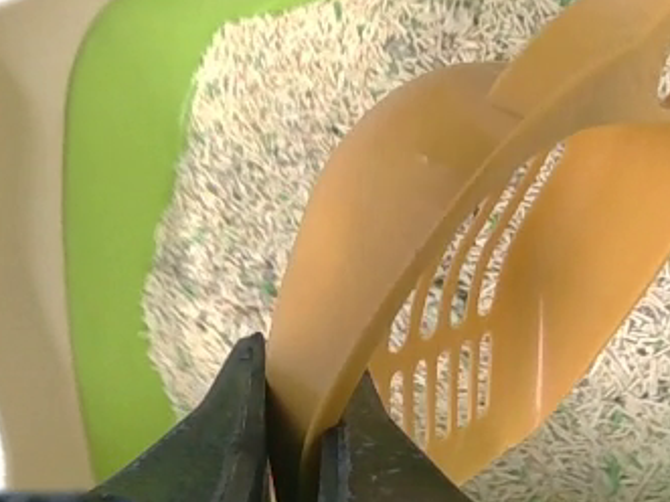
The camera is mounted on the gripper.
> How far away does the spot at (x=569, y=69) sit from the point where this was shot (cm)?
10.0 centimeters
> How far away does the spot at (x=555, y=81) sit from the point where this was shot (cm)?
10.0 centimeters
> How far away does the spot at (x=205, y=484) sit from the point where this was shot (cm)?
8.3 centimeters
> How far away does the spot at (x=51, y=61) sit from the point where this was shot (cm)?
32.5 centimeters
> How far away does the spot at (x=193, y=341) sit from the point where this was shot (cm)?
36.5 centimeters
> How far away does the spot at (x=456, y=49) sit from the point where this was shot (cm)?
31.8 centimeters
